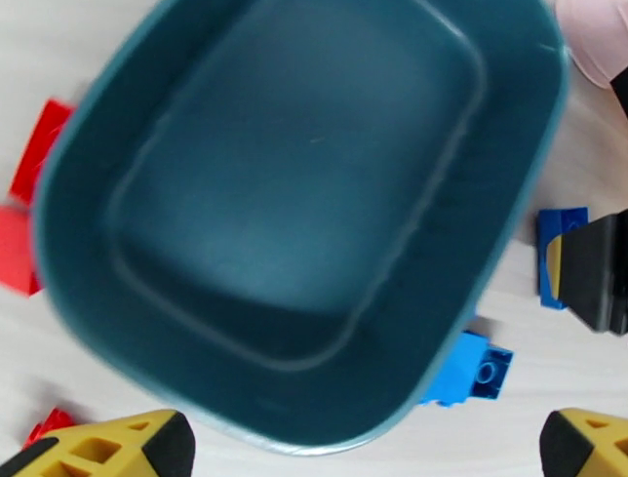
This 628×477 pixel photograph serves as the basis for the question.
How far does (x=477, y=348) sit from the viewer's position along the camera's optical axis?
0.20m

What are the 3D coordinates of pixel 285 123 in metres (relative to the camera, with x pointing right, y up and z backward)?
(-0.015, 0.056, -0.196)

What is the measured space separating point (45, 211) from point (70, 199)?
0.02m

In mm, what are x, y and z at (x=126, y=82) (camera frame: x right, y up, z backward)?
(-71, 58, -132)

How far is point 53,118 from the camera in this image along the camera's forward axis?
0.487ft

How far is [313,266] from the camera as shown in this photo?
0.664ft

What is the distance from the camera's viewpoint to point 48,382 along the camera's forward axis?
168 millimetres

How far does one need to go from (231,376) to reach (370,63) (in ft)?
0.56

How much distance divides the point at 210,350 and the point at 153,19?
0.14m

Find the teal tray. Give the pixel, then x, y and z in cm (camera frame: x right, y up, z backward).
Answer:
(301, 175), at (-0.6, 3.1, -20.0)

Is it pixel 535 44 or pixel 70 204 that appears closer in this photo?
pixel 70 204

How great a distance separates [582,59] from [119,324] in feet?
1.11

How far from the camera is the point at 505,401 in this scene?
0.798 feet

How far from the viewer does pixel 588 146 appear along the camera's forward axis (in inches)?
10.10

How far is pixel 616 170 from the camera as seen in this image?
26.8 centimetres

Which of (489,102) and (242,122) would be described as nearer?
(242,122)

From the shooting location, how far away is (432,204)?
0.700ft

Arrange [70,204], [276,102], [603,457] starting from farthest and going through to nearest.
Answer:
1. [276,102]
2. [70,204]
3. [603,457]
